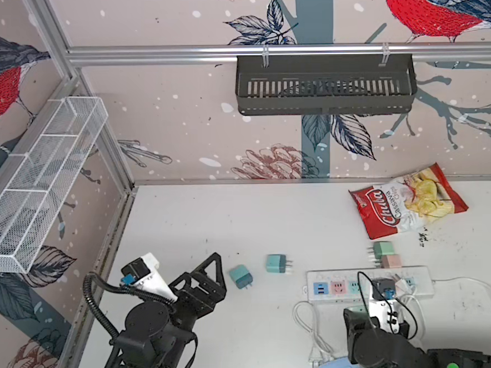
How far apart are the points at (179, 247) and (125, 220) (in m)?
0.208
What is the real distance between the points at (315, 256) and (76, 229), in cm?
61.3
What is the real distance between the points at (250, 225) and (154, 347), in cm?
60.6
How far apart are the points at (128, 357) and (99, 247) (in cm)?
69.7
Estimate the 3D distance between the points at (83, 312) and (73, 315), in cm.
2.3
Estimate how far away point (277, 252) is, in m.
1.076
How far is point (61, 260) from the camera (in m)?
0.964
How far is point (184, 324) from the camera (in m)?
0.633
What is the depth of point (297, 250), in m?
1.081
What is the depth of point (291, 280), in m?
1.025
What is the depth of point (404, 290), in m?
0.949
